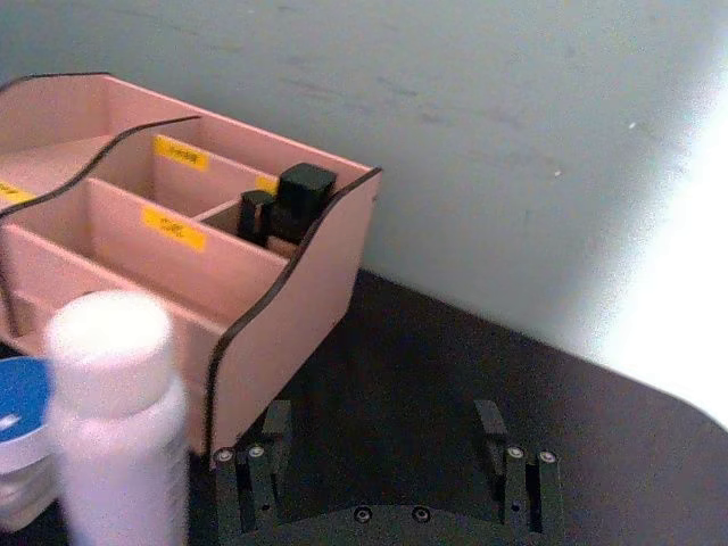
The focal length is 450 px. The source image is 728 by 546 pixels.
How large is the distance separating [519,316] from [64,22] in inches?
23.63

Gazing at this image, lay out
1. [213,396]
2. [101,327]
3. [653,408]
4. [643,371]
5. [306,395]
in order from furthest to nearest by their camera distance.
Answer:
[643,371]
[653,408]
[306,395]
[213,396]
[101,327]

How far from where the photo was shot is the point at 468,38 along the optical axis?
0.363 metres

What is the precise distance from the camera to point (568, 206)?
38.8cm

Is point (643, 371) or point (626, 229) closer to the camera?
point (626, 229)

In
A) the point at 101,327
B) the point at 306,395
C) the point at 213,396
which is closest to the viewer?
the point at 101,327

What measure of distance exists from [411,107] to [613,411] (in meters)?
0.312

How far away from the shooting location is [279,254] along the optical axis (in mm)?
286

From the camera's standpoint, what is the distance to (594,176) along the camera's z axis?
371 millimetres

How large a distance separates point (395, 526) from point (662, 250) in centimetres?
37.6

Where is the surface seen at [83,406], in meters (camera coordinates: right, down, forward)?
(-0.083, 0.040, 0.134)

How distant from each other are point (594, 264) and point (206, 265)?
0.329 m

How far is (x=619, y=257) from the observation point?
1.279 feet

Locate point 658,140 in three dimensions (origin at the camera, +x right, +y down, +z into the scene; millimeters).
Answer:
(231, -103, 344)

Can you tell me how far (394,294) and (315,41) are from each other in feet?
0.819

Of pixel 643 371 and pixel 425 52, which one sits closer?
pixel 425 52

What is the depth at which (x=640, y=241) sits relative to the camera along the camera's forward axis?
1.239 ft

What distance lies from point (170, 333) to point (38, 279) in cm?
18.2

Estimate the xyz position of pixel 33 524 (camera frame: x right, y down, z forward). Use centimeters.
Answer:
(-15.7, 12.1, 21.4)

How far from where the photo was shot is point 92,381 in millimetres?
129

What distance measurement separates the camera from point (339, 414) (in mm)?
308

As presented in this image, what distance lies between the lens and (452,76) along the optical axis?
0.380 m
